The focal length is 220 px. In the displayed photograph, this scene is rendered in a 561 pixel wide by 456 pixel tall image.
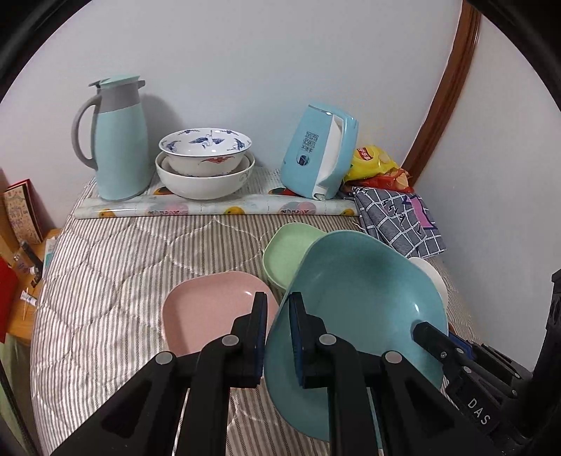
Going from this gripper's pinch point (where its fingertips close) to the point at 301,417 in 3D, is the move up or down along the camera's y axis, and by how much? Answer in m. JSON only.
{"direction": "down", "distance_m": 0.071}

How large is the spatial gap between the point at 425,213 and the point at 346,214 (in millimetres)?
262

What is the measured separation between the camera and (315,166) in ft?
1.374

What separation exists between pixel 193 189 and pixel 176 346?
0.244 m

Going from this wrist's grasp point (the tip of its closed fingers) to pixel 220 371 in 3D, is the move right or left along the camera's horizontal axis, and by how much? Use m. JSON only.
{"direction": "left", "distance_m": 0.019}

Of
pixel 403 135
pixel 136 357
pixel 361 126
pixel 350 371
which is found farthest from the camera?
pixel 403 135

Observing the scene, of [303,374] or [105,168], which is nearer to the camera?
[303,374]

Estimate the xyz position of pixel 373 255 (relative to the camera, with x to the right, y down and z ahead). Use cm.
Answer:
(7.8, 1.0, 16.2)

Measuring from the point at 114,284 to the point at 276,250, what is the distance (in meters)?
0.270

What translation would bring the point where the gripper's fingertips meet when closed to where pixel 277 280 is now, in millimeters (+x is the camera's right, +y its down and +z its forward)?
(0, 21, 193)

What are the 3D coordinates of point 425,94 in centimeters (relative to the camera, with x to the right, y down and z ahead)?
(48.3, -48.6, 44.8)

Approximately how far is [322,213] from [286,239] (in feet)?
0.396

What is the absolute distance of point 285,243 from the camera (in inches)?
14.72

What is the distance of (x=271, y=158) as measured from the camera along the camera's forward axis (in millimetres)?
543

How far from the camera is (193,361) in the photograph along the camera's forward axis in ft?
0.235

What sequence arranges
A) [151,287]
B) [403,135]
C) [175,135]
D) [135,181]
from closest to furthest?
[151,287], [135,181], [175,135], [403,135]

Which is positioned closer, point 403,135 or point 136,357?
point 136,357

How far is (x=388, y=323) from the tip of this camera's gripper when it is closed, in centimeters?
10.4

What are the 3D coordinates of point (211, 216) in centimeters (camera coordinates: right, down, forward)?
(-12.0, -4.9, 38.0)

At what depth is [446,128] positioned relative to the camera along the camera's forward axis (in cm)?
48.5

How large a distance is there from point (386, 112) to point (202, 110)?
0.514 metres

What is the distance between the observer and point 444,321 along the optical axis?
0.133 m

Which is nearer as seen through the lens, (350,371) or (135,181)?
(350,371)

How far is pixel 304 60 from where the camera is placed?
14.05 inches

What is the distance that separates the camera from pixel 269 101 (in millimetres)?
423

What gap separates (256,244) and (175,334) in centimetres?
19.9

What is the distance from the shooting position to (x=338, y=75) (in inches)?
15.65
